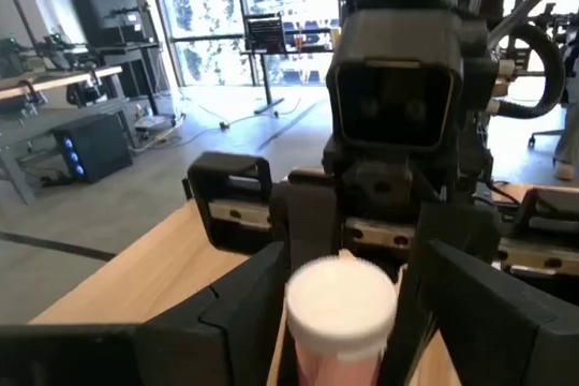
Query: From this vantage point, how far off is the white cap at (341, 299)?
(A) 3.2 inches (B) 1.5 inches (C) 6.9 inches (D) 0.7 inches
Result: A
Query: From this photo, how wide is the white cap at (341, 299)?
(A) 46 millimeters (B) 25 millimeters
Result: B
